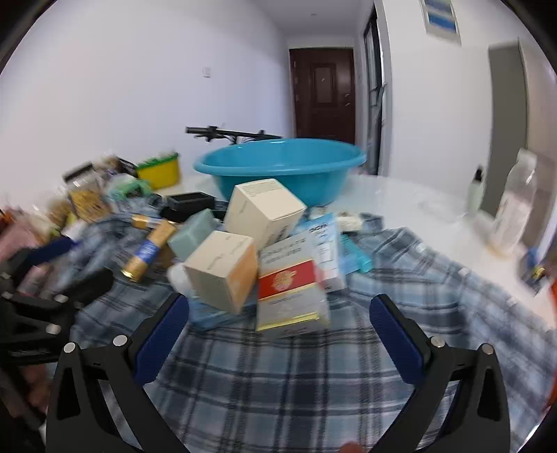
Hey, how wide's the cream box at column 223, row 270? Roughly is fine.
61mm
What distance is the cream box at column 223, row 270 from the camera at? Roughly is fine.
153mm
